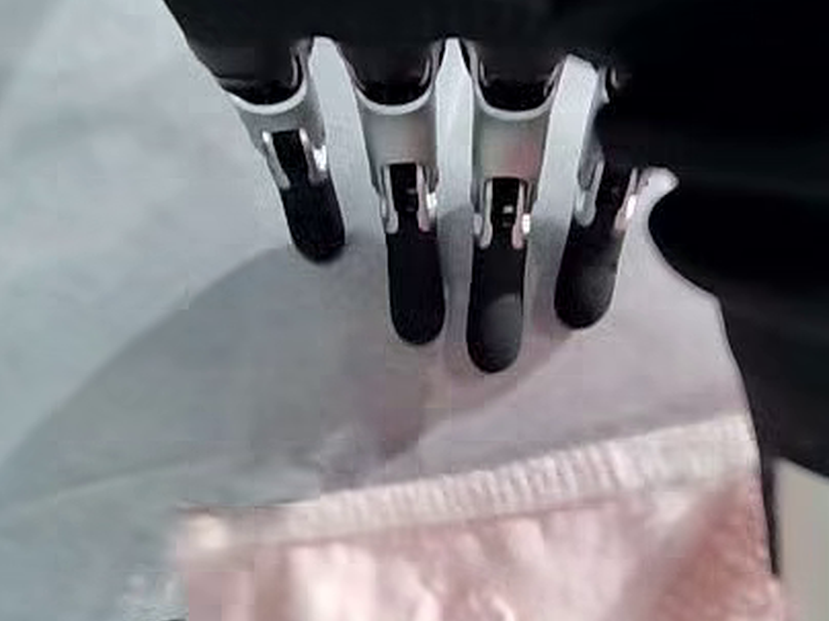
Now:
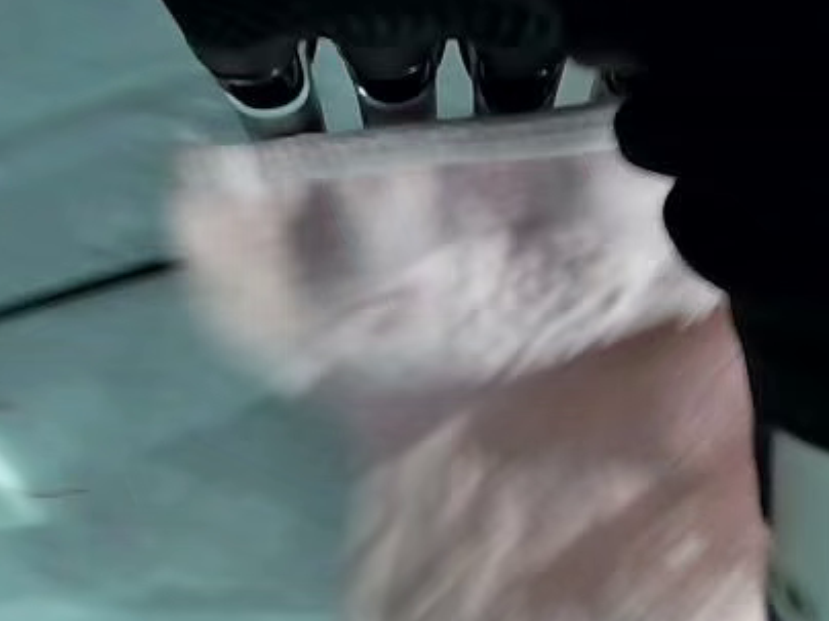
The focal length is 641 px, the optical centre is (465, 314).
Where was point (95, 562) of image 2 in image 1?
out of view
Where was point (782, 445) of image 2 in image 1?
on the gripper
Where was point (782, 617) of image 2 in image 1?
on the gripper
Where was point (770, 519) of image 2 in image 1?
on the gripper
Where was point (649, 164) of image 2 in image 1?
on the gripper
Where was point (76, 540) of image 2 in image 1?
out of view
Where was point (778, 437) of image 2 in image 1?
on the gripper
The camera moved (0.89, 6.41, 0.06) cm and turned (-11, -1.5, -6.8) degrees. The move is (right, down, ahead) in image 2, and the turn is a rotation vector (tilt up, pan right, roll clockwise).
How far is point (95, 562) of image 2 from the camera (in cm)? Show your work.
Match in image 1: out of view, so can't triangulate
Estimated depth ≈ 45.2 cm
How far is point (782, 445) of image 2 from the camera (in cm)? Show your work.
Match in image 1: it moves with the camera, so can't triangulate
Estimated depth ≈ 9.5 cm
